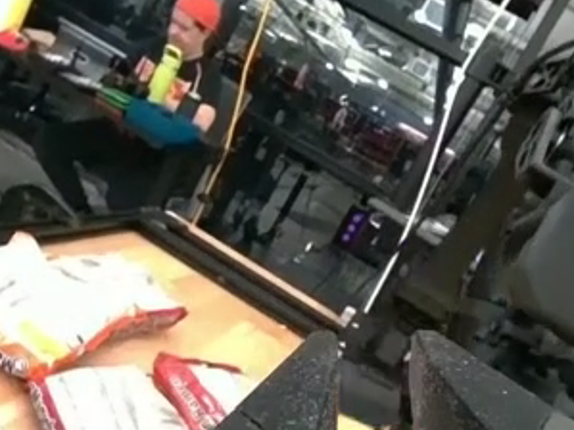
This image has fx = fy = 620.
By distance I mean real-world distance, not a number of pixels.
How far is pixel x=177, y=31 to pixel x=23, y=400? 2.28 meters
quick q: pixel x=306, y=48 farther from cam than pixel x=62, y=29? Yes or no? yes
whats closer to the camera pixel x=279, y=52 or pixel x=23, y=400 pixel x=23, y=400
What's the distance from my viewpoint to pixel x=47, y=325? 0.44 meters
6 meters: is pixel x=342, y=91 farther than that from the camera? Yes or no? no
From this vantage point, how far off is pixel x=177, y=31? 2.50 meters
